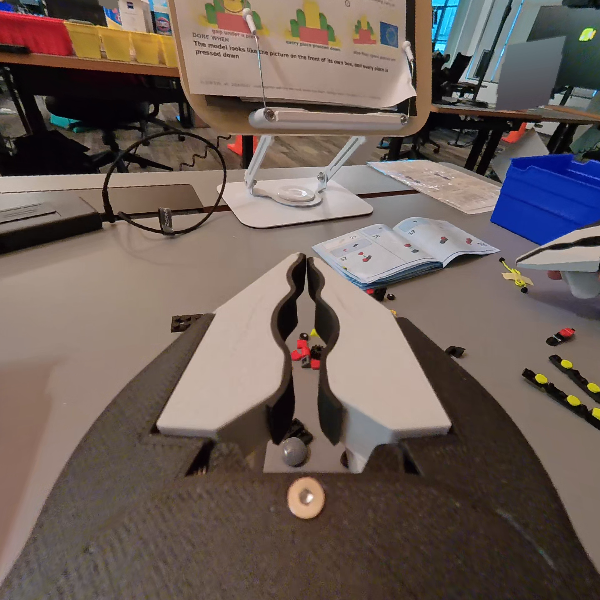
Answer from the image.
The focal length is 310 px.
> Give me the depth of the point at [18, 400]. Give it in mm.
209 millimetres
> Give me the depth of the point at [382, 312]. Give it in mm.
96 millimetres
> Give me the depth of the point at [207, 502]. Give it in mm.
52 millimetres
